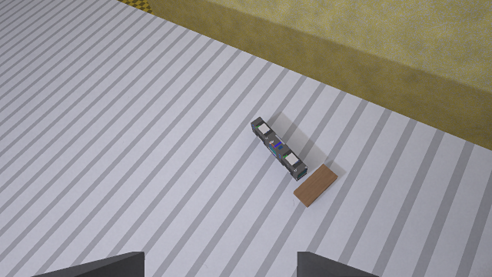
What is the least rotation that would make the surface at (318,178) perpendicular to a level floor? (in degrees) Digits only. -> 90
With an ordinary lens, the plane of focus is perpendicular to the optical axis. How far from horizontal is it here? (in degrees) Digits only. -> 29
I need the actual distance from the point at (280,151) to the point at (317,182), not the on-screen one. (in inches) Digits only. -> 2.6
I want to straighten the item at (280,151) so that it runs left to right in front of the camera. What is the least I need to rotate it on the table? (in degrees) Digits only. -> 54
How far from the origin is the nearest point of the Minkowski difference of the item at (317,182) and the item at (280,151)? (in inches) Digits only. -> 0.3
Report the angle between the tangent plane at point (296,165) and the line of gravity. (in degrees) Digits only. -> 89
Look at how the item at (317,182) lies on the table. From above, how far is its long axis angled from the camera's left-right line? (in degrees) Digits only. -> 40
